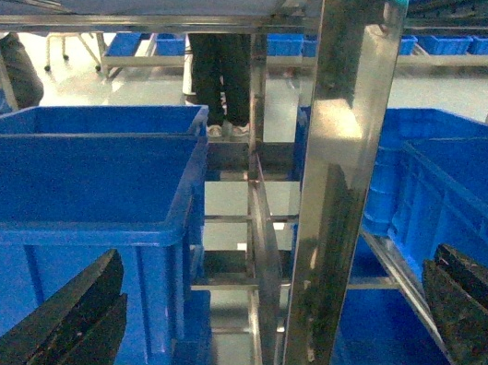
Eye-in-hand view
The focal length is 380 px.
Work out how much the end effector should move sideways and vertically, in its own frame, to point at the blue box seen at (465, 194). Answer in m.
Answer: Move 0.231 meters to the right and 0.161 meters down.
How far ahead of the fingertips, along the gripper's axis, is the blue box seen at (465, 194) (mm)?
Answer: Around 260 millimeters to go.
